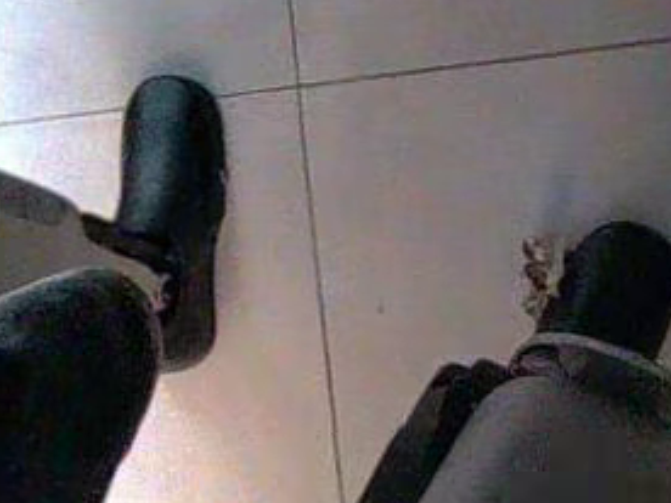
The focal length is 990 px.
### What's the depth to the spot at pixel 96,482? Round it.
0.09 m

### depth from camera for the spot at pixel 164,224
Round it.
0.60 m

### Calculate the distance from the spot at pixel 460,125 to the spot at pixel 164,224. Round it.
0.19 m

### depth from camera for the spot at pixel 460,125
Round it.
0.60 m

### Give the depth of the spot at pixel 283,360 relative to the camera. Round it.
0.66 m

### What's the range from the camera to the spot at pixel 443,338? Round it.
0.63 m

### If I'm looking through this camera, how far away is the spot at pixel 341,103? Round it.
0.62 m

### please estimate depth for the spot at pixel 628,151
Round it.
0.58 m

